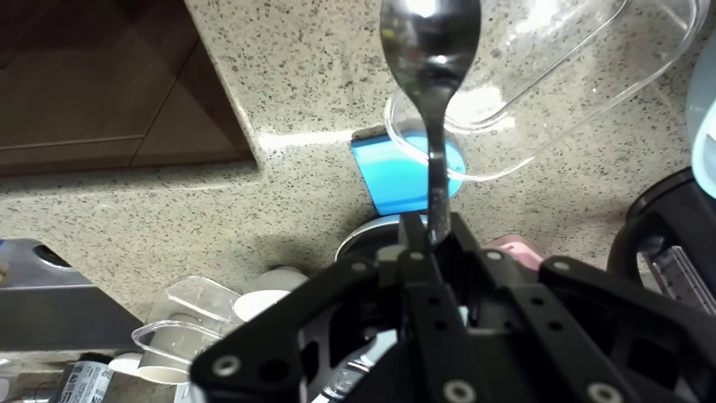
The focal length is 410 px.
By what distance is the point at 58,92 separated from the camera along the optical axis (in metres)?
0.66

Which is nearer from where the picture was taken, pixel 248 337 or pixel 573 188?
pixel 248 337

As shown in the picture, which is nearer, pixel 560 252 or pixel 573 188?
pixel 573 188

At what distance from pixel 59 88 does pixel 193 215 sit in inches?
15.46

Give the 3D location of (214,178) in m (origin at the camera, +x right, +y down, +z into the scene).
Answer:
(-0.160, -0.027, 0.449)

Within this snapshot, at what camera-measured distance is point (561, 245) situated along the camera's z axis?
525 mm

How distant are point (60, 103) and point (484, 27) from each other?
64.7 cm

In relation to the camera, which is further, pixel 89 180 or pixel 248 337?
pixel 89 180

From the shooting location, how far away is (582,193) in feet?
1.47

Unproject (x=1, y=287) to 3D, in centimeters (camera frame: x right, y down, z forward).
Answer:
(-87.8, 20.8, 100.3)

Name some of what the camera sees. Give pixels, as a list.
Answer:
- spoon (434, 94)

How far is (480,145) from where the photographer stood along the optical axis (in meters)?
0.40

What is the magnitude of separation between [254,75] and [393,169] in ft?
0.53

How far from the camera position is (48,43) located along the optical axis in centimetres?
78.5

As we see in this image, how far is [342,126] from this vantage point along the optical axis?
0.38 meters

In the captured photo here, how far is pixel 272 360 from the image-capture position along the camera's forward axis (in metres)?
0.09

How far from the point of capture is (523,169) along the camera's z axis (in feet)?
1.38

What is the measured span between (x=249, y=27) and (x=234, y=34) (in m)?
0.01
